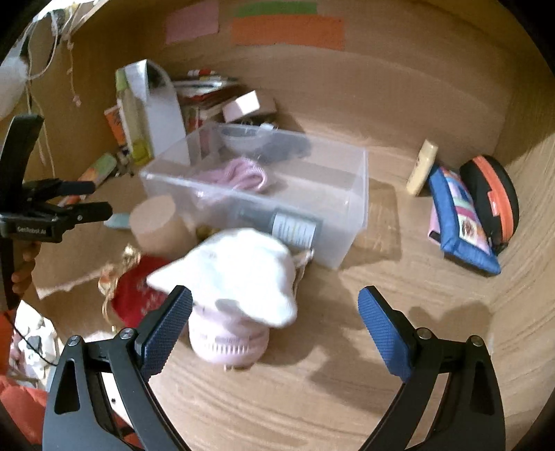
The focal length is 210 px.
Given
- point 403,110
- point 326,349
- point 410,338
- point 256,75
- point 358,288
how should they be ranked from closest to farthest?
point 410,338
point 326,349
point 358,288
point 403,110
point 256,75

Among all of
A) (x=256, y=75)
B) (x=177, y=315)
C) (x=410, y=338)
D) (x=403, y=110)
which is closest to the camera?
(x=410, y=338)

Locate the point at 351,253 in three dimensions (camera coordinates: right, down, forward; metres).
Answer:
(0.090, 0.026, 0.240)

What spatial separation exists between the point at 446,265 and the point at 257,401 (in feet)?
0.930

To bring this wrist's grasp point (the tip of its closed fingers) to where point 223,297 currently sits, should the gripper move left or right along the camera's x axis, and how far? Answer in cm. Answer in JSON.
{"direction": "left", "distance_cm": 3.3}

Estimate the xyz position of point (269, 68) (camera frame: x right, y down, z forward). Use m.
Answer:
(-0.009, -0.295, 0.307)

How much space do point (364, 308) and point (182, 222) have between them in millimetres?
182

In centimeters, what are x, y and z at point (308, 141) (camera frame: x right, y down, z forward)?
(4.9, -12.8, 28.4)

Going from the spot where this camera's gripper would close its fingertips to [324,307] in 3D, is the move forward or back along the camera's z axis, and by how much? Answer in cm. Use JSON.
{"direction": "forward", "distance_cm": 6.7}

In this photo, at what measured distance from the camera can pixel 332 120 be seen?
33.9 centimetres

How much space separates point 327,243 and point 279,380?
13.4 centimetres

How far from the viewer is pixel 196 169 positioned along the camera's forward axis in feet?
1.041

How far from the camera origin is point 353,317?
0.618ft

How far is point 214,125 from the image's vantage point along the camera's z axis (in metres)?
0.313

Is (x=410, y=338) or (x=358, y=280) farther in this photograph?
(x=358, y=280)

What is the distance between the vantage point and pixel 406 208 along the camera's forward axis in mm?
296

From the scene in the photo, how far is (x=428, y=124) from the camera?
10.26 inches

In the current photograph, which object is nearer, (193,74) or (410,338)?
(410,338)

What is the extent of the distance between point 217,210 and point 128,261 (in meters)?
0.108

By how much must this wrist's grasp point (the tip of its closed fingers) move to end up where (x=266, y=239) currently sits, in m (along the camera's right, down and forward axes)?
(-0.008, -0.030, 0.053)

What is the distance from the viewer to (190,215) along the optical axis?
0.825ft

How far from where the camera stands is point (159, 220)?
0.180m

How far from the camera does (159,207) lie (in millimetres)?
192

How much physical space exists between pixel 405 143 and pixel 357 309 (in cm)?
30.1

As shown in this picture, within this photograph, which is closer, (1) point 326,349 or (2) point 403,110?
(1) point 326,349

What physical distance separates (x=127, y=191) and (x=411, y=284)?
0.463 metres

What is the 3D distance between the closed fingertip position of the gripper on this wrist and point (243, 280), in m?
0.024
